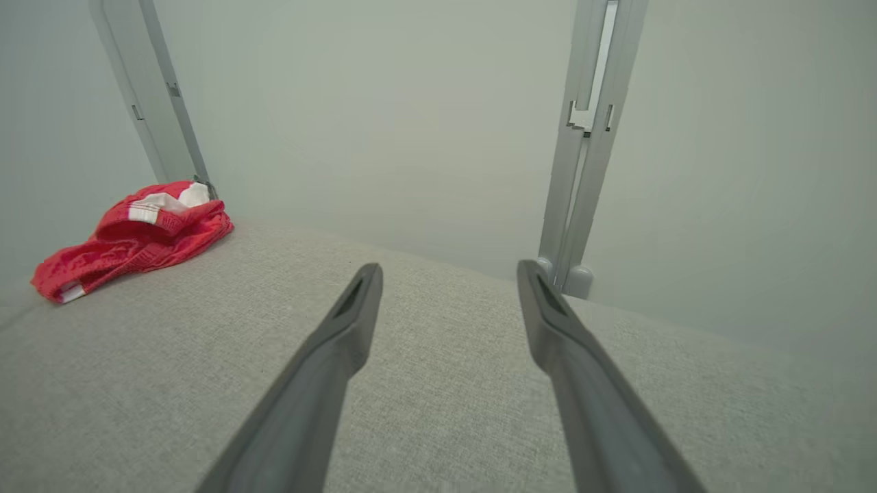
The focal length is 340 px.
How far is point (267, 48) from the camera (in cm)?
68.2
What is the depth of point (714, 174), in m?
0.439
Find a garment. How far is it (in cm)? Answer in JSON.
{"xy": [133, 237], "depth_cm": 33.4}
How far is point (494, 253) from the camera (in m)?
0.652
